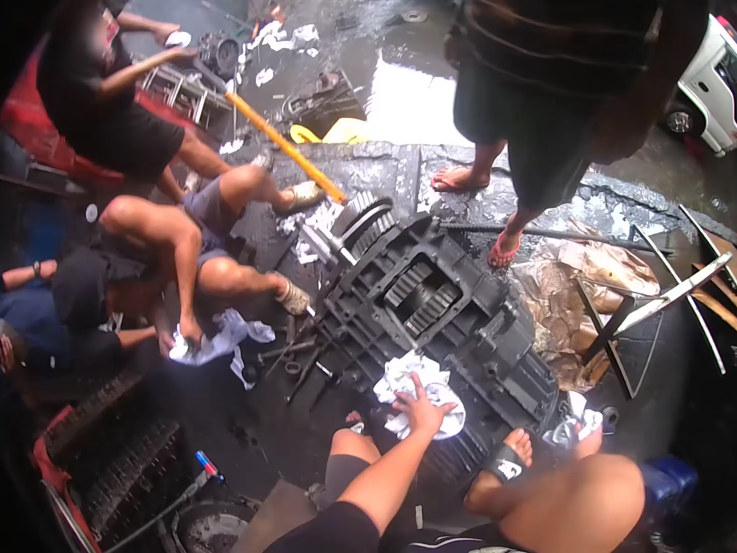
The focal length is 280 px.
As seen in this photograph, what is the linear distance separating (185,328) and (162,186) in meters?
0.982

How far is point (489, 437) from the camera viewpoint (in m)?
0.588

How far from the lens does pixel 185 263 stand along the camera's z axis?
2.317 ft

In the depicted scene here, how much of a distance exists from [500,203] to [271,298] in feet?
3.600

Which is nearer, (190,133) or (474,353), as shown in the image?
(474,353)

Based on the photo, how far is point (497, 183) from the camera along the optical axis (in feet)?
3.655

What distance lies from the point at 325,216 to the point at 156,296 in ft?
3.284

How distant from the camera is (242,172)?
77.5cm

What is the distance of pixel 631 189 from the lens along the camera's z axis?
96.1 cm

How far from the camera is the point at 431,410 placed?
0.560 meters

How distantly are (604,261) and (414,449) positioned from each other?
3.874 feet

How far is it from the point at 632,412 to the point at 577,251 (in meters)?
0.877

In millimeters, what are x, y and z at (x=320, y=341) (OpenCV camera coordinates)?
(-157, 209, 897)

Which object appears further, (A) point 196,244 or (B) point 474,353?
(A) point 196,244

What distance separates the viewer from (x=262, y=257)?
1.295 meters

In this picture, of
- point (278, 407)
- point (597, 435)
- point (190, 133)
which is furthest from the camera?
point (278, 407)

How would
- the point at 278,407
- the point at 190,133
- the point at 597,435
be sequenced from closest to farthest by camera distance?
the point at 597,435 < the point at 190,133 < the point at 278,407

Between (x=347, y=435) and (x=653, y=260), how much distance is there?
158.0 centimetres

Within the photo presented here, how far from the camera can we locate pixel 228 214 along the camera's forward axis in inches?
35.23

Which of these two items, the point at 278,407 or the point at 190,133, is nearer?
the point at 190,133

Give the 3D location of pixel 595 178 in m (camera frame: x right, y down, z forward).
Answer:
(1.129, -0.515, 1.018)

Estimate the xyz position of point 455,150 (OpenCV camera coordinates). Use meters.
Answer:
(0.384, -0.582, 1.159)

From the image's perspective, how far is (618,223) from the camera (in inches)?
39.16
